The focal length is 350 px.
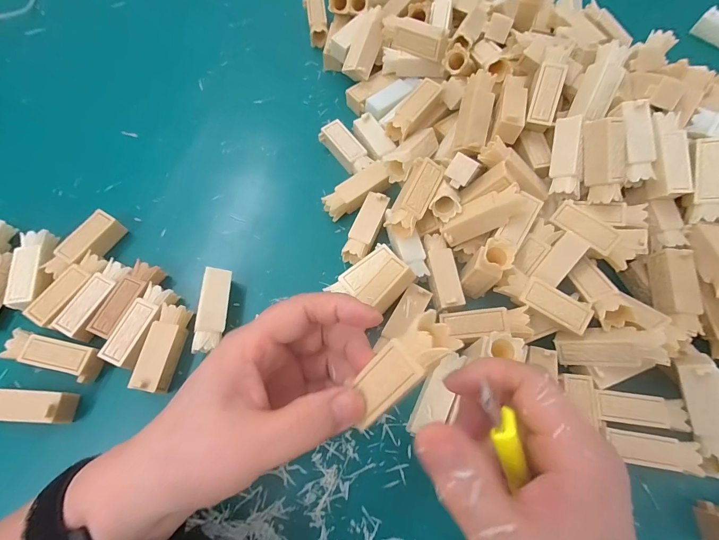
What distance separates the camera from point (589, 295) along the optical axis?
25.2 cm

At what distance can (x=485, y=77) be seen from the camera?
11.15 inches

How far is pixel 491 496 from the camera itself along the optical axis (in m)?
0.128

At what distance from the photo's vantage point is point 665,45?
1.060 feet

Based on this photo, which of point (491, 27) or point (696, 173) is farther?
point (491, 27)

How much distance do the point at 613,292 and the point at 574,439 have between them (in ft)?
0.497

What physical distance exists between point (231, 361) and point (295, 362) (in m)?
0.040

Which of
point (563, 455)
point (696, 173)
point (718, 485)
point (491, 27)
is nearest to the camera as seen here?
point (563, 455)

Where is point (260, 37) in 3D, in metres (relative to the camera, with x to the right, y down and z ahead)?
(-0.112, -0.263, 0.402)

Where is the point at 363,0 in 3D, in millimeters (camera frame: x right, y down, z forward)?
(4, -271, 357)

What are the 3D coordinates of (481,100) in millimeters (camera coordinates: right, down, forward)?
(98, -136, 285)

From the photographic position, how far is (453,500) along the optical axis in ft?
0.424

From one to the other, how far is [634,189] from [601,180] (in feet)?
0.137

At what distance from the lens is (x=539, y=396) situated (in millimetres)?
144

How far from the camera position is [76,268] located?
0.272m

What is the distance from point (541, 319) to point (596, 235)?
7.2 cm

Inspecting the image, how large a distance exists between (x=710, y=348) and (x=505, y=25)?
311 millimetres

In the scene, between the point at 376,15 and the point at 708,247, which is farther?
the point at 376,15

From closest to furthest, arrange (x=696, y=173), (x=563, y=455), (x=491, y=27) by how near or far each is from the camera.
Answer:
1. (x=563, y=455)
2. (x=696, y=173)
3. (x=491, y=27)

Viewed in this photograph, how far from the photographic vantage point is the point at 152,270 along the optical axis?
0.274 meters

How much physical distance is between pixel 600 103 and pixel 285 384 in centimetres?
31.2

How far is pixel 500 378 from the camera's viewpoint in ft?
0.512

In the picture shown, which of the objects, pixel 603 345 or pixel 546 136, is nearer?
pixel 603 345
